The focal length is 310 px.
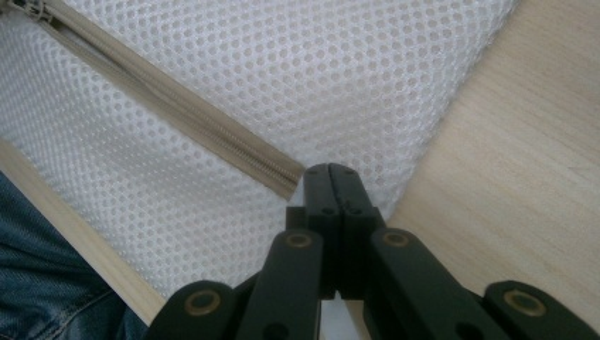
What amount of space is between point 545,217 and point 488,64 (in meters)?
0.055

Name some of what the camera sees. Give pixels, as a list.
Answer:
- mesh (212, 71)

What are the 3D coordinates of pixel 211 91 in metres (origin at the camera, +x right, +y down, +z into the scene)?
(-0.031, -0.027, 0.107)

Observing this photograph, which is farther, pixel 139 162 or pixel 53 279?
pixel 53 279

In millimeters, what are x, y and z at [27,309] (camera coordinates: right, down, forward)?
(-179, 92, 201)

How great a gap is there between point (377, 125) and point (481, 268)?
0.060 m

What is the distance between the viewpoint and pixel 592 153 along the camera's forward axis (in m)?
0.098

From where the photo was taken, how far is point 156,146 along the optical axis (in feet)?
0.345

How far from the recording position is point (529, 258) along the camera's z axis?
0.331 feet

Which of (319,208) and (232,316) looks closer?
(232,316)

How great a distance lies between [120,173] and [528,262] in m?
0.156

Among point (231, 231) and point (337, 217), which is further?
point (231, 231)

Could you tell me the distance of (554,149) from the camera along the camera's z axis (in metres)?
0.100

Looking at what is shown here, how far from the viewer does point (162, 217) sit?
0.107 metres

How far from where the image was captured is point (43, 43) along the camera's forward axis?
0.437 ft

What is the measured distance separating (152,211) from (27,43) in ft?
0.327

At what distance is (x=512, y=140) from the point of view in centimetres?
10.3

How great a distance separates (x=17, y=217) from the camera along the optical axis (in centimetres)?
22.2
